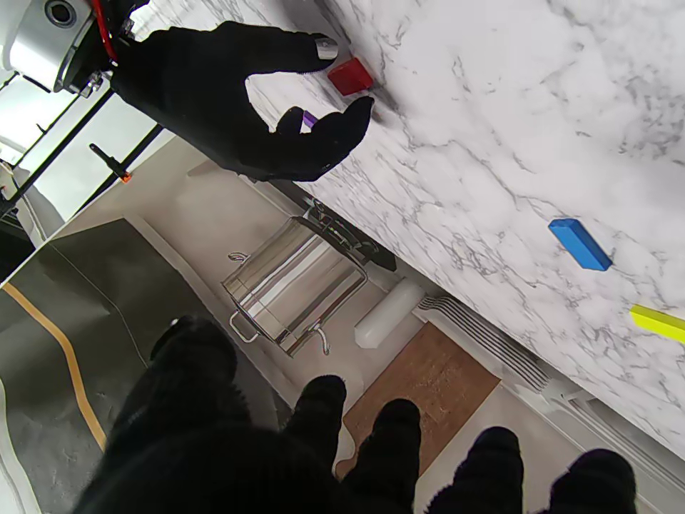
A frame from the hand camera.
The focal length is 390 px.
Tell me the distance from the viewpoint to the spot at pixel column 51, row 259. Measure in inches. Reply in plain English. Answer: The depth of the spot at pixel column 51, row 259 is 42.4 inches.
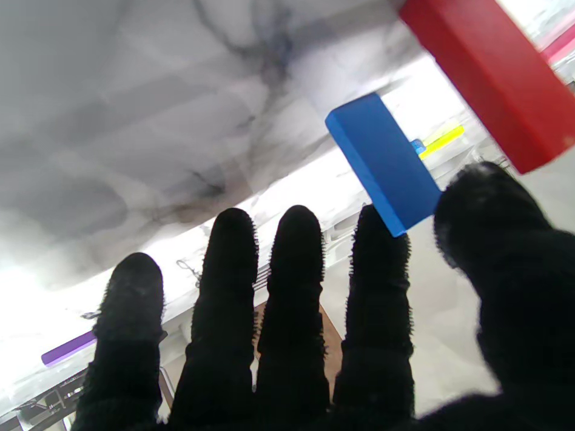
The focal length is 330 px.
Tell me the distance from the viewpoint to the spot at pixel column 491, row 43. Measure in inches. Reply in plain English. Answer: The depth of the spot at pixel column 491, row 43 is 2.6 inches.
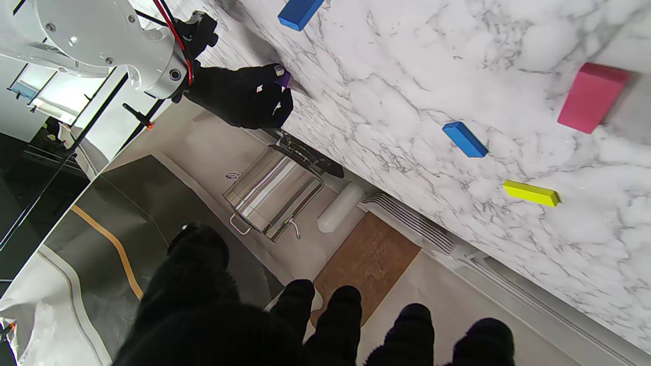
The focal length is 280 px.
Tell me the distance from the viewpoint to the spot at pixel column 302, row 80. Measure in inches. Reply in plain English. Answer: The depth of the spot at pixel column 302, row 80 is 15.7 inches.
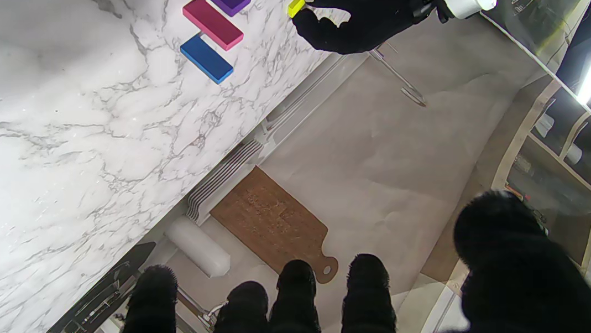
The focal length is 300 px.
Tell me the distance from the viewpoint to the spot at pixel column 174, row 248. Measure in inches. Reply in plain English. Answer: The depth of the spot at pixel column 174, row 248 is 25.7 inches.
